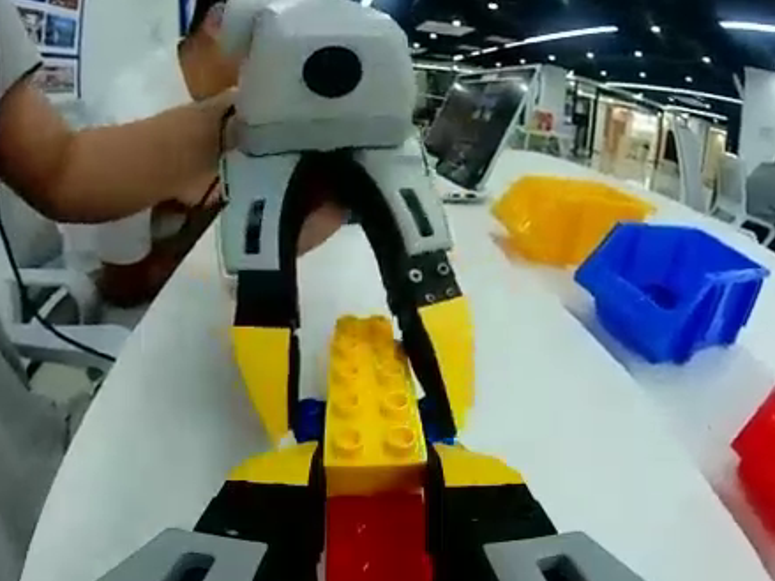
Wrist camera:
(1) The laptop at pixel (484,105) is how far from the camera (centimeters)? Return JSON.
Solution: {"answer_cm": 64.6}
(2) Given the blue bin at pixel (673,290) and the yellow block at pixel (375,452), return the one closer to the camera. Return JSON.
Solution: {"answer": "yellow block"}
(3) Please work out how wide the yellow block at pixel (375,452) is. Measure in centimeters. Return JSON.
Solution: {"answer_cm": 3.0}
